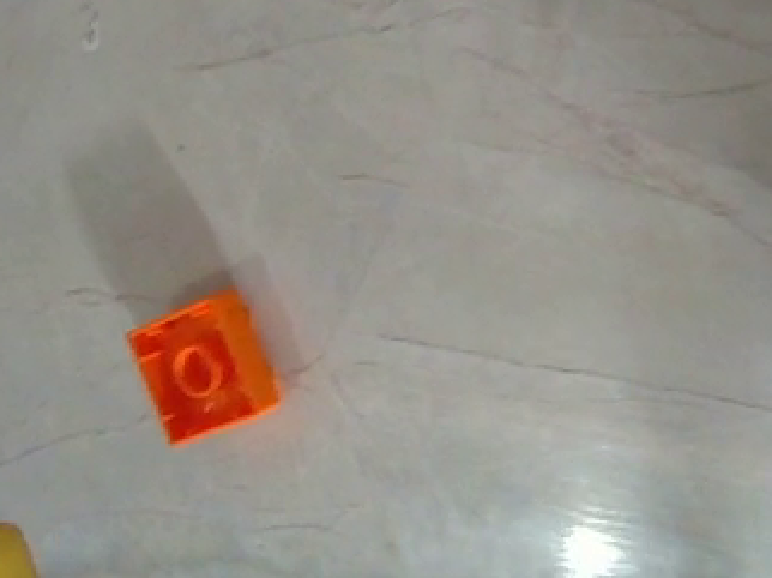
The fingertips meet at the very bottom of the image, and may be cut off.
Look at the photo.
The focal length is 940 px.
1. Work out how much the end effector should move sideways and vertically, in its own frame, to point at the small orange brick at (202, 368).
Left by 7.3 centimeters, down by 6.6 centimeters.
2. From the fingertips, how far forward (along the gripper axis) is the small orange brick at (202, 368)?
12.7 centimeters.
